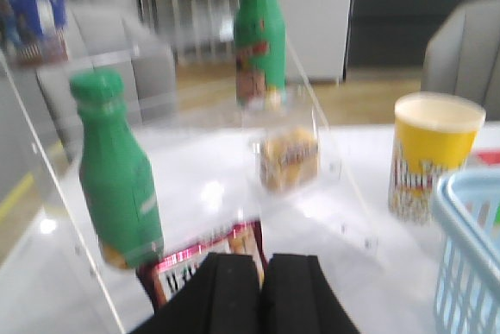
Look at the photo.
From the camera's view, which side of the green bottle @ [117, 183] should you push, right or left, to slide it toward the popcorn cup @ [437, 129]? left
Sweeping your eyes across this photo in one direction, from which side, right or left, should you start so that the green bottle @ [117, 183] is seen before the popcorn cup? left
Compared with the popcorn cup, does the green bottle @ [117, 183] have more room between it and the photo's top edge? yes
